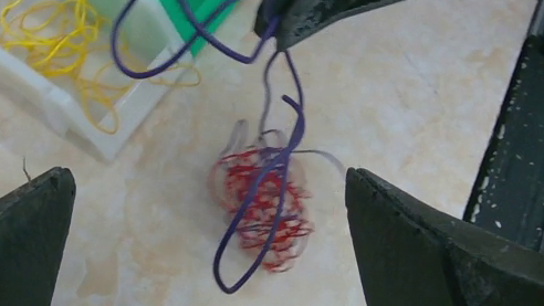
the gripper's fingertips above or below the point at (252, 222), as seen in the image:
Above
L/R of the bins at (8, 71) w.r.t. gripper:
Left
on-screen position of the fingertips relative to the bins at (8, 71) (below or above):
Below
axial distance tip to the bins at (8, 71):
0.176 m
